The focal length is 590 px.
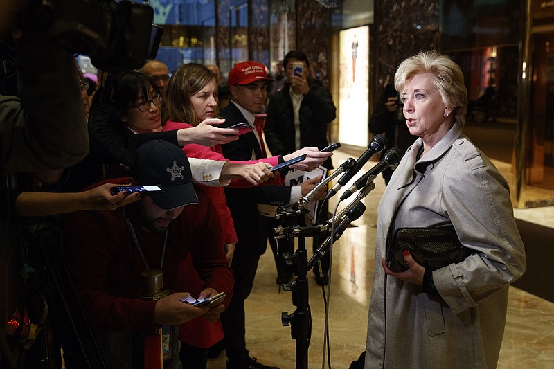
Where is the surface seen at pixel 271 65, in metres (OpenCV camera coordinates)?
(-0.11, -2.54, 12.52)

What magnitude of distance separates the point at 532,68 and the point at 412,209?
5421 millimetres

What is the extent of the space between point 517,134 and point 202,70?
16.4ft

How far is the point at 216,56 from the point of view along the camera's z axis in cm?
1372

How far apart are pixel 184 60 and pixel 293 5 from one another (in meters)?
3.38

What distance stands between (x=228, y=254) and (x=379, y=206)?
959mm

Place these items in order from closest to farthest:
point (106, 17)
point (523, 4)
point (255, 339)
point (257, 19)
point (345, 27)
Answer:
point (106, 17) → point (255, 339) → point (523, 4) → point (345, 27) → point (257, 19)

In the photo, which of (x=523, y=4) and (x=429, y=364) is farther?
(x=523, y=4)

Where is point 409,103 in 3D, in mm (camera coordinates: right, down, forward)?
(500, -305, 2217)

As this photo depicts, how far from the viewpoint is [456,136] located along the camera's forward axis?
2.16 meters

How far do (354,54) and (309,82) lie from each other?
201 inches

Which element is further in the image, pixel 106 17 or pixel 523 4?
pixel 523 4

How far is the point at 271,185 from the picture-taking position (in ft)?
10.1

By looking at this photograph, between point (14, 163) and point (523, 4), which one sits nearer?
point (14, 163)

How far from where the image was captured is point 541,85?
677cm

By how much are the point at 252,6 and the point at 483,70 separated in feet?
22.3

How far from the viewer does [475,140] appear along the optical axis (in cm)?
708

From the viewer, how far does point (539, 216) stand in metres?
6.61

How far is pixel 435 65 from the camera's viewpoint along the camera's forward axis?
2162 mm

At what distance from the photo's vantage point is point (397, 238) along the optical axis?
208 cm

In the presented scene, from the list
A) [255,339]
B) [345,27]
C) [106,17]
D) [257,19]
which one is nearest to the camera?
[106,17]

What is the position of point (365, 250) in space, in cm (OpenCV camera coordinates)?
(82, 62, 546)

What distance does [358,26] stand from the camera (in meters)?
9.49
